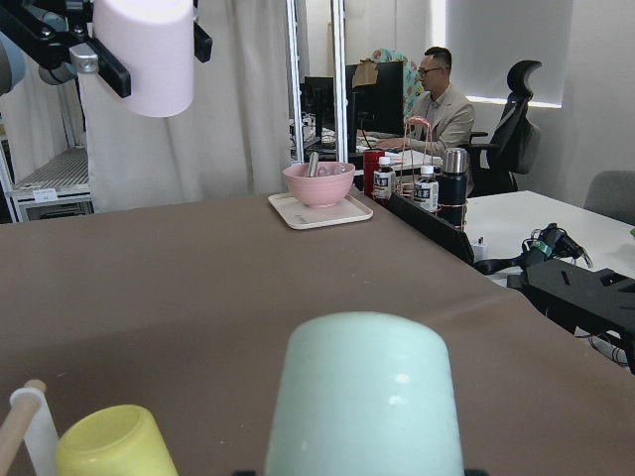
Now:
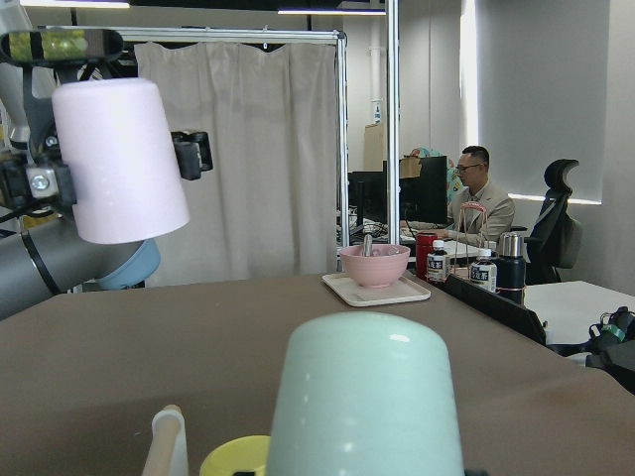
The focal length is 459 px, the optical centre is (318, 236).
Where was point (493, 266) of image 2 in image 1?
[435, 183]
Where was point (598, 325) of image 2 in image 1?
[529, 241]
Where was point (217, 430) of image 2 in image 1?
[141, 369]
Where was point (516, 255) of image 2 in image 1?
[458, 171]
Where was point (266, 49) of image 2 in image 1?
out of view
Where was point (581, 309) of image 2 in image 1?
[521, 222]
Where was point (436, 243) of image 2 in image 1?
[382, 160]
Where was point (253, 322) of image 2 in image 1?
[192, 251]
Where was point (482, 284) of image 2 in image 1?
[424, 202]
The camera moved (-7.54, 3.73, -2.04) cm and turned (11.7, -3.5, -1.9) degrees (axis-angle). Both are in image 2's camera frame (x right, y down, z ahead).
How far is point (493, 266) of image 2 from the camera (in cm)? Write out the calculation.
In image 1: (435, 183)
Lens distortion: small
Without the rotation = (435, 183) rotated by (-11.7, 3.5, 1.9) degrees = (465, 281)
Disparity in x = 465 - 493 = -28 px
Pixels from centre = 465 - 318 = 147 px
Depth = (focal length * move right - pixels from centre * move ahead) / disparity = (459 * (-7.54) - 147 * (-2.04)) / (-28) = (-3460.86 - (-299.88)) / (-28) = -3160.98 / (-28) = 112.9 cm
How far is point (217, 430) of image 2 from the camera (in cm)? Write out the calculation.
In image 1: (141, 369)
Lens distortion: small
Without the rotation = (141, 369) rotated by (-11.7, 3.5, 1.9) degrees = (153, 468)
Disparity in x = 153 - 217 = -64 px
Pixels from centre = 153 - 318 = -165 px
Depth = (focal length * move right - pixels from centre * move ahead) / disparity = (459 * (-7.54) - (-165) * (-2.04)) / (-64) = (-3460.86 - 336.6) / (-64) = -3797.46 / (-64) = 59.3 cm
